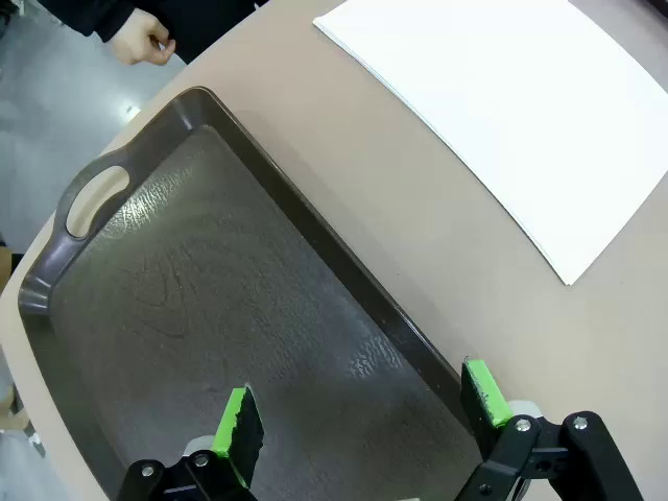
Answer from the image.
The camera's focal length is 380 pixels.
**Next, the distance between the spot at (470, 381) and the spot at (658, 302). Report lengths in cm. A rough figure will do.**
21

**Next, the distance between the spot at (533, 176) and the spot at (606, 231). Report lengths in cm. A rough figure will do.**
7

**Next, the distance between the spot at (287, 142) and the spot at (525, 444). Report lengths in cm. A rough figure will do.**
24

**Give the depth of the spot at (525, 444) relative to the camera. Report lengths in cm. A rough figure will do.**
8

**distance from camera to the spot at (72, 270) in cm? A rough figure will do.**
28

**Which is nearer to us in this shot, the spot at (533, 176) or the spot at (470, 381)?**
spot at (470, 381)

